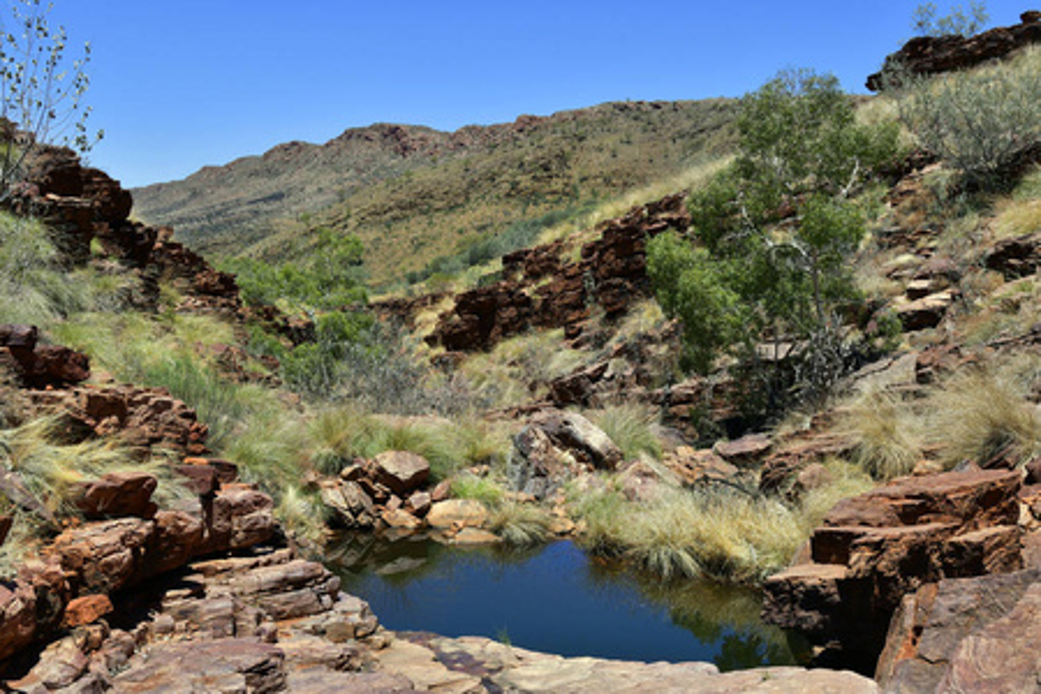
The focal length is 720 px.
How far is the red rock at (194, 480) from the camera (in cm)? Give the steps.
Opposite edges: (176, 472), (217, 473)
Actual size ≈ 31.4 cm
Apparent size = √((217 − 176)² + (473 − 472)²) = 41 px
Depth = focal length × actual size ÷ apparent size = 720 × 31.4 ÷ 41 = 551.4 cm
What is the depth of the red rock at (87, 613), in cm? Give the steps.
Opposite edges: (63, 616), (113, 606)
Actual size ≈ 27.3 cm
Apparent size = √((113 − 63)² + (616 − 606)²) = 51 px
Depth = focal length × actual size ÷ apparent size = 720 × 27.3 ÷ 51 = 385.4 cm
